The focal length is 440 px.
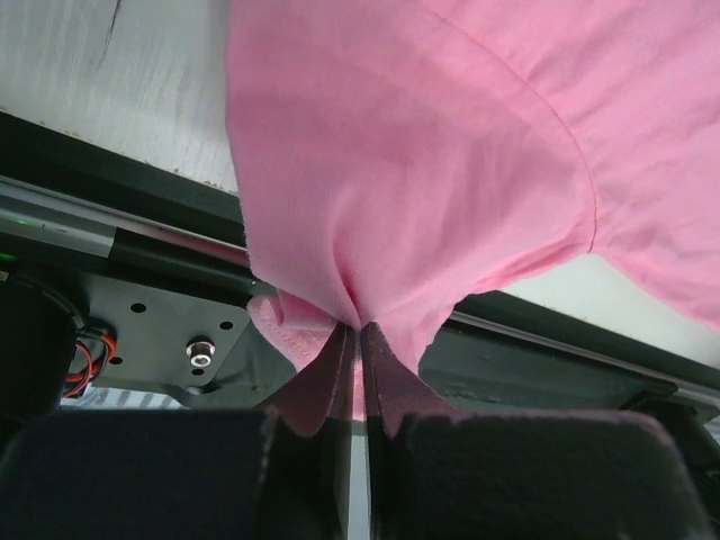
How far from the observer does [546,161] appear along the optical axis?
190 mm

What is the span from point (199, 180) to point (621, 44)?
168 mm

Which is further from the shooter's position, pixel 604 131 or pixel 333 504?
pixel 604 131

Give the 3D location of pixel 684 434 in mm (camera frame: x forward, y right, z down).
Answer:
(456, 336, 165)

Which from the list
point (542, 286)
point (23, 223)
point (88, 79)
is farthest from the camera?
point (542, 286)

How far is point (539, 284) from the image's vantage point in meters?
0.27

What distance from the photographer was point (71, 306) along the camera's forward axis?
186mm

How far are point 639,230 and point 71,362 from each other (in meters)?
0.29

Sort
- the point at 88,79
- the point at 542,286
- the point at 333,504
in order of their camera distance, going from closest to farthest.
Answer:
the point at 333,504 → the point at 88,79 → the point at 542,286

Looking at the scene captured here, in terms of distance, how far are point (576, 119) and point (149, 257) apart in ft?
0.62

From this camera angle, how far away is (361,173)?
6.34 inches

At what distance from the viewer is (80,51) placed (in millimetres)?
128

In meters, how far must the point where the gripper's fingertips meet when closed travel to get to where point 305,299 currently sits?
0.02

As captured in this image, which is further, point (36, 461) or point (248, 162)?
point (248, 162)

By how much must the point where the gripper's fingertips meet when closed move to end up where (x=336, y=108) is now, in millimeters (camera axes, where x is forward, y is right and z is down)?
(4, -7, -76)

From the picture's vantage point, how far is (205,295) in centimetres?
20.7

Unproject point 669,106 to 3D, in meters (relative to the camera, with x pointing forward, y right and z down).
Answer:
(0.188, 0.132, -0.073)

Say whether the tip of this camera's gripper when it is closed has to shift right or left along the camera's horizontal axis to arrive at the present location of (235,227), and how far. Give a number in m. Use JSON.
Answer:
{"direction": "left", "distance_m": 0.055}

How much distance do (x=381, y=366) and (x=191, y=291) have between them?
0.440 feet

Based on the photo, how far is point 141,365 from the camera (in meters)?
0.23

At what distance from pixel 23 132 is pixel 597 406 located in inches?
19.03

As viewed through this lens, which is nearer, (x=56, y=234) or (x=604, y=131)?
(x=56, y=234)

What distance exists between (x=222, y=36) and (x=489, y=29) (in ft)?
0.30

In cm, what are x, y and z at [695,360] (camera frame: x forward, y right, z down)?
(41.5, 31.7, 7.9)

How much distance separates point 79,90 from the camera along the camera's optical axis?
0.14 metres

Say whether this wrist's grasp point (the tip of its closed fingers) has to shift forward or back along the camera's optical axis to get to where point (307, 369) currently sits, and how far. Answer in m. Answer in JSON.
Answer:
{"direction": "back", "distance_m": 0.052}

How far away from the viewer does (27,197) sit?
16.3 centimetres
